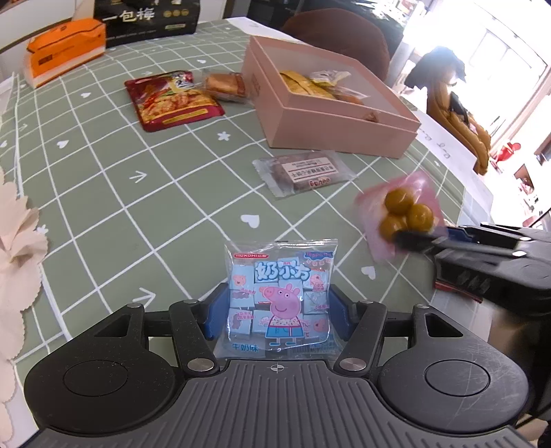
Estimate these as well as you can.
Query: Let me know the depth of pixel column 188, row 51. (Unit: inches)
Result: 14.4 inches or so.
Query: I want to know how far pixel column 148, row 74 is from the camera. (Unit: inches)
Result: 11.6 inches.
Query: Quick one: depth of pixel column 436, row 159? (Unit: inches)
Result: Looks like 15.2 inches.
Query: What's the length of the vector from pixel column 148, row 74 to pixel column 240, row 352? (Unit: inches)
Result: About 14.8 inches apart.
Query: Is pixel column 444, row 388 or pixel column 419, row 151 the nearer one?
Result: It looks like pixel column 444, row 388 is nearer.
